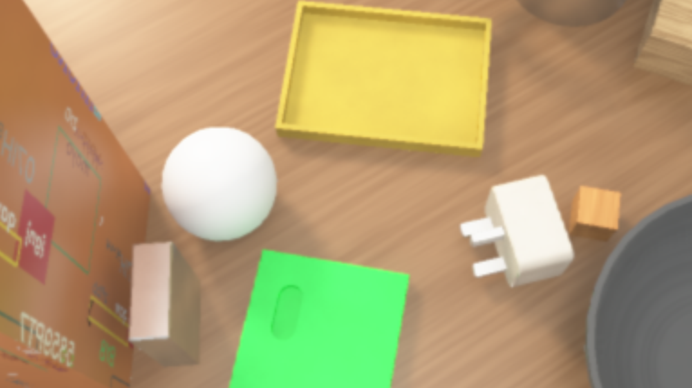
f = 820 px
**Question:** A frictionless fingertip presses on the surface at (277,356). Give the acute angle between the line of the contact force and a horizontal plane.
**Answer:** ~90 deg.

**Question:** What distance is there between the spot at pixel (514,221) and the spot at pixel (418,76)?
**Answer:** ~0.11m.

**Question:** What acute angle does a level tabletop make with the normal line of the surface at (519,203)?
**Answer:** ~90 deg.

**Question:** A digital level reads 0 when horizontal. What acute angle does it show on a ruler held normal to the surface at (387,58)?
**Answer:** ~90 deg.

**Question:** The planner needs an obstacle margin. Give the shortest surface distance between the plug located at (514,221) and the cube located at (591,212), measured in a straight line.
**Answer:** ~0.01m.

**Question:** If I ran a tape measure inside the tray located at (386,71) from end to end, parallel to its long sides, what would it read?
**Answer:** ~0.11m.

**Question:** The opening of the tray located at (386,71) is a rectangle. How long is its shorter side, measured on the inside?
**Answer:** ~0.08m.

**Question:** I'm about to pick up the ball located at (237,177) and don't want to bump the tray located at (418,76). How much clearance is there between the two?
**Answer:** ~0.02m.

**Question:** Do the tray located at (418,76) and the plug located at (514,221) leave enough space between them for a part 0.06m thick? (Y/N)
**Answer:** N.

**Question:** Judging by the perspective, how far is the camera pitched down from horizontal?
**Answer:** ~68 deg.

